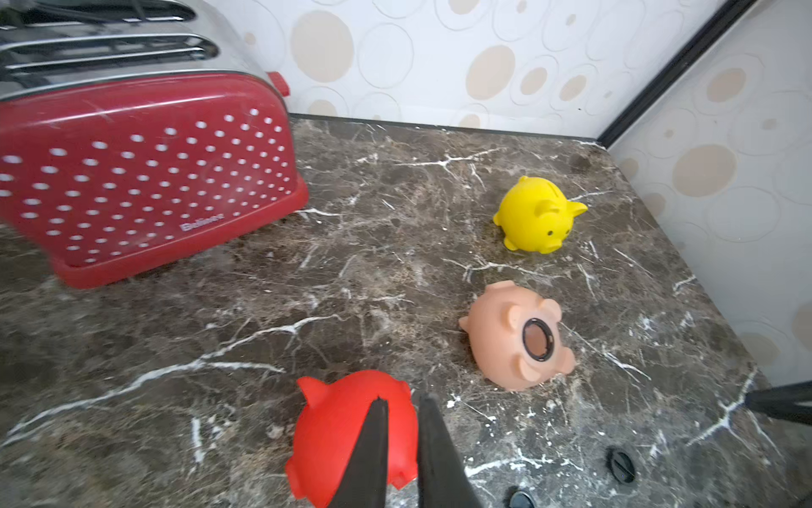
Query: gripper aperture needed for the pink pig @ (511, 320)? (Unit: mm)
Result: About 107 mm, judging by the image.
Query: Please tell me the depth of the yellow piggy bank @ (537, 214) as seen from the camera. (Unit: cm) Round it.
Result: Roughly 43 cm from the viewpoint.
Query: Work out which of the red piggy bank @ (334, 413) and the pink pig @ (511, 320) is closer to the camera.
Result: The red piggy bank, it seems.
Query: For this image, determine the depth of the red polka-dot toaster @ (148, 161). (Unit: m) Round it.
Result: The red polka-dot toaster @ (148, 161) sits about 0.25 m away.
